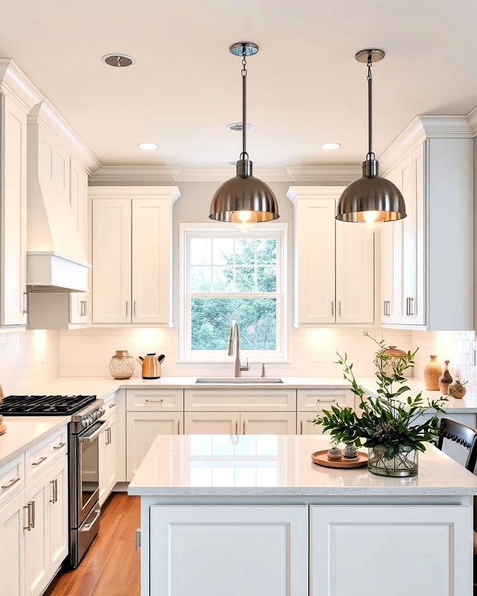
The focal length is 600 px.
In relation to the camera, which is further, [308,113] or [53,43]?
[308,113]

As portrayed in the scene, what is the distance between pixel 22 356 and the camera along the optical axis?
14.4 ft

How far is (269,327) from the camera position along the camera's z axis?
5625 millimetres

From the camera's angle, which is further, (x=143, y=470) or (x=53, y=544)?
(x=53, y=544)

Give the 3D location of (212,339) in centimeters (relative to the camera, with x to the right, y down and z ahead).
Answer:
(-24, 39, 561)

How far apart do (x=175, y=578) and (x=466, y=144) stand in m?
3.31

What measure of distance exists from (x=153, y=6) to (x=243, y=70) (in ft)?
1.92

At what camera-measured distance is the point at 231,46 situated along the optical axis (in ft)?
9.52

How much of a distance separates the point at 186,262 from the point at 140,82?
244 cm

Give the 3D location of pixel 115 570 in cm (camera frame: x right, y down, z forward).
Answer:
(-71, 158, 347)

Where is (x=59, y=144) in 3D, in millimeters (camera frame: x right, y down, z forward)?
(-1248, -1066, 4168)

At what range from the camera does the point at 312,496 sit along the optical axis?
216cm

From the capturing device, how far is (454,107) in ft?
12.4

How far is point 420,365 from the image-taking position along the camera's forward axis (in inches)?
205

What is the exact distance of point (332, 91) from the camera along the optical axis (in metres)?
3.50

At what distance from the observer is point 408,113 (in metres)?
3.86

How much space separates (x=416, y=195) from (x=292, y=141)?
1006 mm

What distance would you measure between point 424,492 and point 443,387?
222cm

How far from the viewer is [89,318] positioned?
508cm

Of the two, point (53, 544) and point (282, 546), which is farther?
point (53, 544)

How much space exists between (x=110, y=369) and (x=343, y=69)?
3148mm

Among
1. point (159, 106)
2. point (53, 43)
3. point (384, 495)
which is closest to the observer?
point (384, 495)

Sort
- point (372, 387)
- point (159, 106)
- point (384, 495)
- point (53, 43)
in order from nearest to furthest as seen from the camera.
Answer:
point (384, 495), point (53, 43), point (159, 106), point (372, 387)
